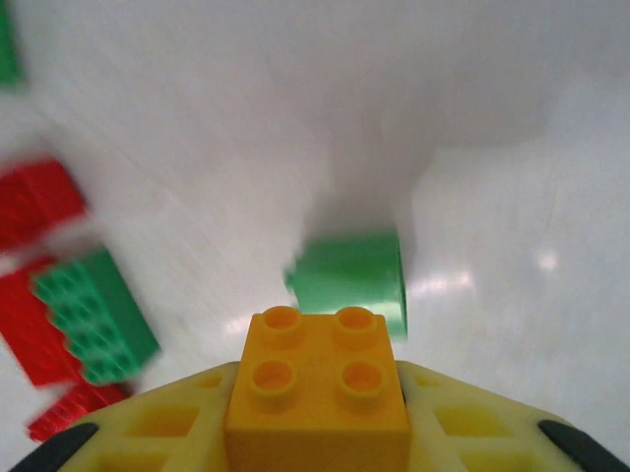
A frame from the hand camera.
In this image, the depth of the orange lego located at (318, 403) is roughly 6.8 cm.
The distance between the lens and the green lego located at (86, 294) is 18.0 cm.
The span of the green lego located at (86, 294) along its longest direction is 6.4 cm.
